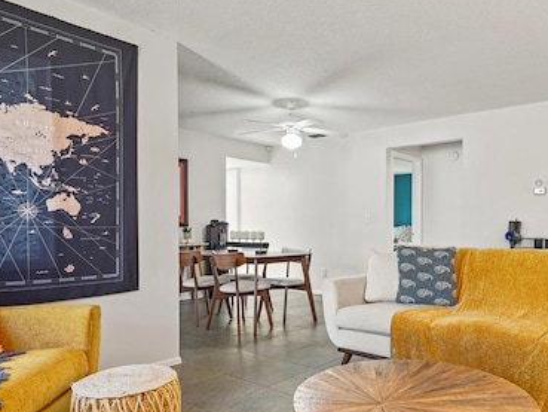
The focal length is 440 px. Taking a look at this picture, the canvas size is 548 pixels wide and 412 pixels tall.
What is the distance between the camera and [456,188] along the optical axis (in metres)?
5.82

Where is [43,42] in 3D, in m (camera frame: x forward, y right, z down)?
(2.84, -1.28, -0.93)

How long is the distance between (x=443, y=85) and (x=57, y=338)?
365 cm

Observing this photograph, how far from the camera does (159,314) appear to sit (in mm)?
3239

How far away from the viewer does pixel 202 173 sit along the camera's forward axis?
653 centimetres

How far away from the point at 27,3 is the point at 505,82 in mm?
3669

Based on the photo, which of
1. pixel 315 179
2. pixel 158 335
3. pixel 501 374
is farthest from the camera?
pixel 315 179

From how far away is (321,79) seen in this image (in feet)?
13.4

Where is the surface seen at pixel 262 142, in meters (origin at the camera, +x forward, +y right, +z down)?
(7.13, -0.14, -1.00)

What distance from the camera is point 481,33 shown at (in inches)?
115

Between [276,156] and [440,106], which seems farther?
[276,156]

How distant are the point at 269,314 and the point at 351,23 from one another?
2822 millimetres

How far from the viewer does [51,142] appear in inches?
111

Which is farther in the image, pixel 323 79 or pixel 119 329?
pixel 323 79

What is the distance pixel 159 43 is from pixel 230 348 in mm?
2385

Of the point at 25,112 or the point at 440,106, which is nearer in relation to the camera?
the point at 25,112

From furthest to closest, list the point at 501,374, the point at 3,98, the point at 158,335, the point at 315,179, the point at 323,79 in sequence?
the point at 315,179 > the point at 323,79 > the point at 158,335 > the point at 3,98 > the point at 501,374

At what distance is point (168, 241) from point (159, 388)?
1646mm

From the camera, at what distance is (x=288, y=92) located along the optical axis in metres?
4.53

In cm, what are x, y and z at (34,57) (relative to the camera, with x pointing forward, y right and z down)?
(280, -131, -83)

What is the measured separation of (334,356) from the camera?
3.33 metres

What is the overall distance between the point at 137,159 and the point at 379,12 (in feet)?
6.08

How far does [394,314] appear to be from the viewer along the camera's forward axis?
274 cm
